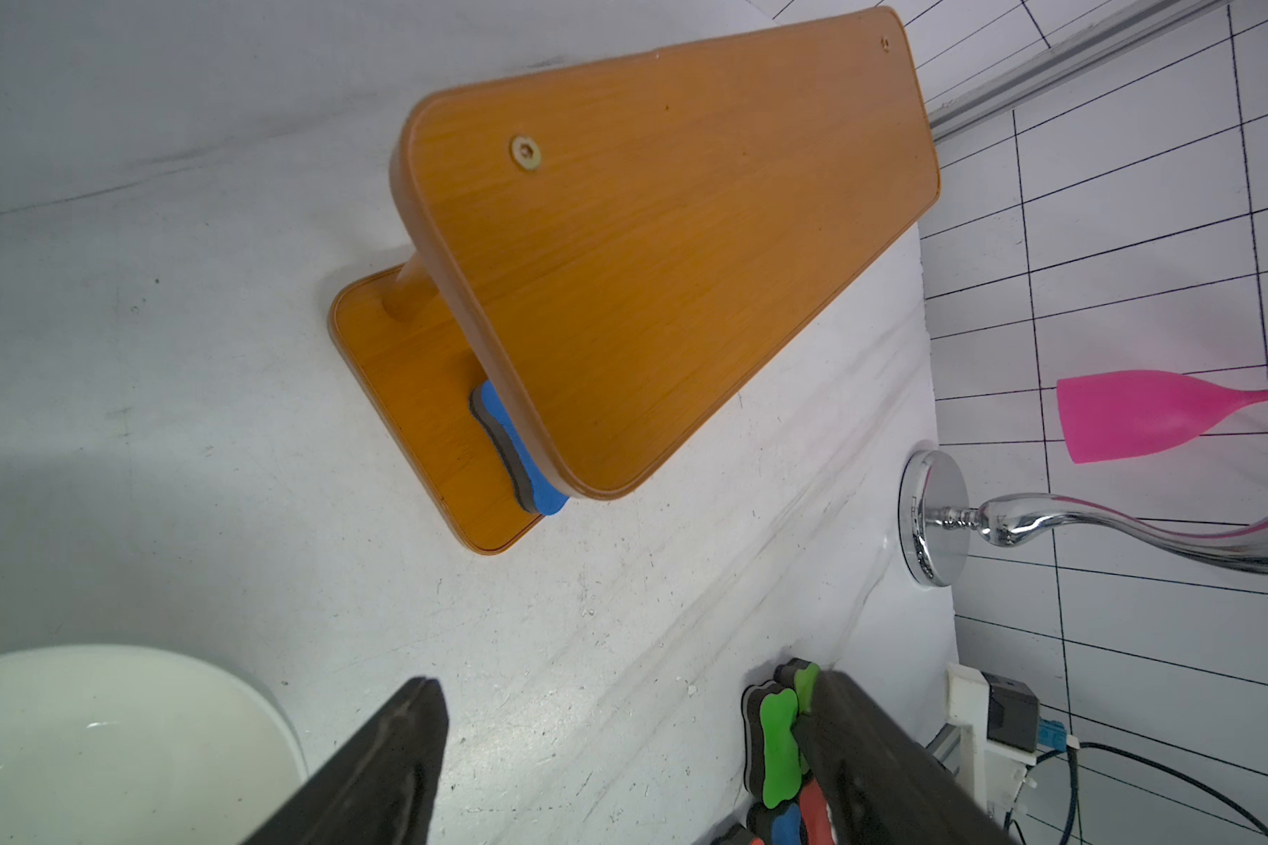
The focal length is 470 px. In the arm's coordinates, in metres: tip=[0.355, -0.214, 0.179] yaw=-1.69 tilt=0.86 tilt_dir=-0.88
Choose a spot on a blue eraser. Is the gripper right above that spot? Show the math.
Blue eraser: at (532, 494)
Where the gripper would land: (399, 573)
Error right in the picture ≈ 0.052 m
Error up in the picture ≈ 0.034 m
Picture right, in the arm's axes = (cos(yaw), sin(yaw)) = (cos(-1.69), sin(-1.69)) = (-0.119, -0.993)
Picture up, in the arm's axes = (-sin(yaw), cos(yaw)) = (0.993, -0.119)
Move = error right * picture right + error up * picture up = 0.052 * (-0.119, -0.993) + 0.034 * (0.993, -0.119) = (0.028, -0.056) m
Target = tip + move = (0.355, -0.214) + (0.028, -0.056) = (0.383, -0.270) m
Distance to move = sqrt(0.028^2 + (-0.056)^2) = 0.063 m
Lined up (within 0.02 m)? 0.063 >= 0.02, so no
